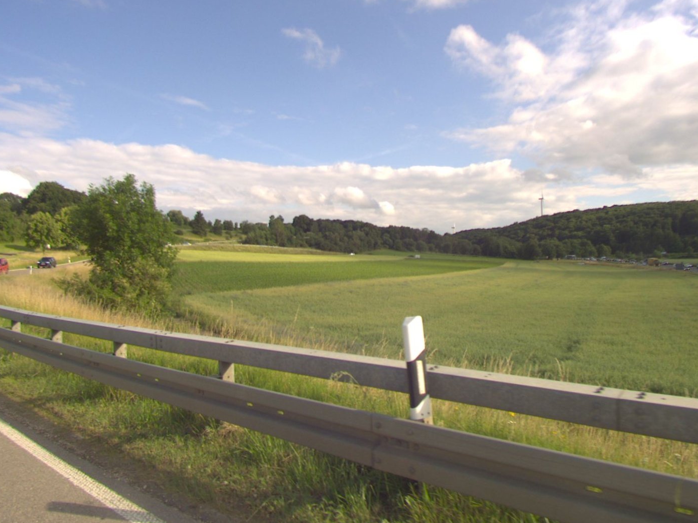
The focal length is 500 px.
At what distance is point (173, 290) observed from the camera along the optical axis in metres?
27.6

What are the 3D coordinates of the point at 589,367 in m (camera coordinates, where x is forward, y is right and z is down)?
(27.82, 13.25, 5.69)

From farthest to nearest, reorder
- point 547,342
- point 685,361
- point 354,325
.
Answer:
point 354,325 → point 547,342 → point 685,361

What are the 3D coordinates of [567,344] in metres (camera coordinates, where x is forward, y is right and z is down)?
(39.78, 17.23, 6.35)

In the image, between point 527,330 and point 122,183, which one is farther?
point 527,330

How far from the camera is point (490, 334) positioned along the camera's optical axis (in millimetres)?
40704

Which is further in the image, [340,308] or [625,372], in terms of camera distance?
[340,308]

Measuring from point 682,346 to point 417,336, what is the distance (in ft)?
61.9

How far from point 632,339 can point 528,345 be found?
1046 cm

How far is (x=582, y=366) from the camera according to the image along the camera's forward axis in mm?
28345

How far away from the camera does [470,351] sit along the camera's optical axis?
32.8 m

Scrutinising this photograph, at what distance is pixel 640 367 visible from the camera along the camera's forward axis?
93.6 ft

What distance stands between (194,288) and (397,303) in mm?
31658

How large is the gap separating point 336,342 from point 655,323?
34.3m

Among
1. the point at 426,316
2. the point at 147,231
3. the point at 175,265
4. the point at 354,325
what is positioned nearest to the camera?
the point at 147,231

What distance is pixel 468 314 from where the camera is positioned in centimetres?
5868

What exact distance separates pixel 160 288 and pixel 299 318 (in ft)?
81.8

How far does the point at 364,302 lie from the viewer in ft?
207

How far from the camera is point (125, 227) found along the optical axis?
24776 mm

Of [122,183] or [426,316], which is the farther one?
[426,316]

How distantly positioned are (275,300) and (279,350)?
26805 millimetres

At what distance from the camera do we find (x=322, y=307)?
5717 cm

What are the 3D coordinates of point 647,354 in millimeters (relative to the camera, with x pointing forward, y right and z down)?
(33030, 19473, 5920)
